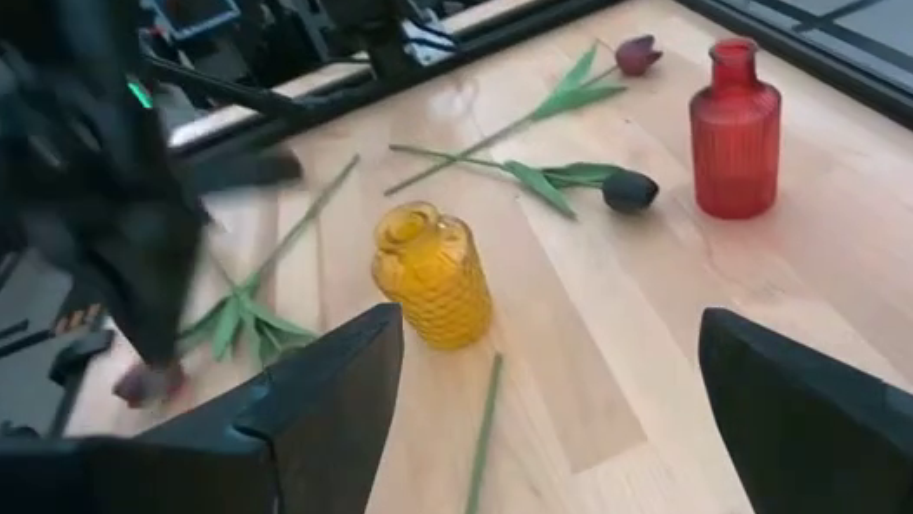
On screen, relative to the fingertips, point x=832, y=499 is lower.
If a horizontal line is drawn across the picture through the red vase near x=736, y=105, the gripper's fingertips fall below it.
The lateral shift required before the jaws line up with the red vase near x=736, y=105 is 0.14m right.
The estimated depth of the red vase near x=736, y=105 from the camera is 0.37m.
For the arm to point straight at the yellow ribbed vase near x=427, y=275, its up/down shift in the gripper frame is 0.10m down.
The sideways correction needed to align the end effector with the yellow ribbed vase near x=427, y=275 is 0.06m left.
